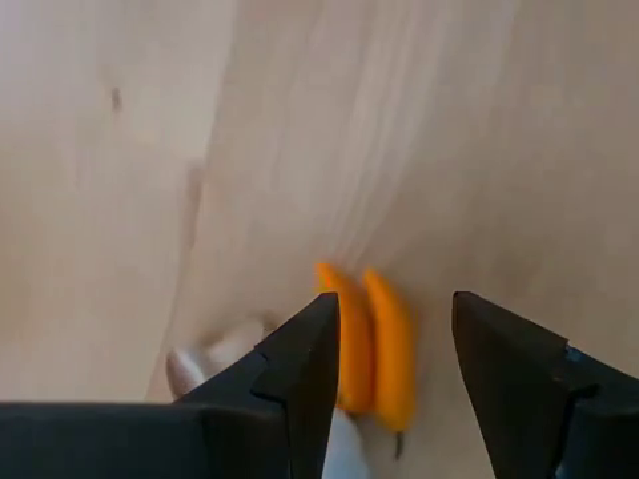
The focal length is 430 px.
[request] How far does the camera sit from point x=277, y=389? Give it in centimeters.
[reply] 6.1 centimeters
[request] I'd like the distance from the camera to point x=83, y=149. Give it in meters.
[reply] 0.164 meters
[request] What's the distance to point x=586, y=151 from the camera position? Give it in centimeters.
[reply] 14.0 centimeters
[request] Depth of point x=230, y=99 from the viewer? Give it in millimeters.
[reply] 155 millimeters
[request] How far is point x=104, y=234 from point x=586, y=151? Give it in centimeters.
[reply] 17.4 centimeters
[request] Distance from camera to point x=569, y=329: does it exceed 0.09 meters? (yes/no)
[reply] yes
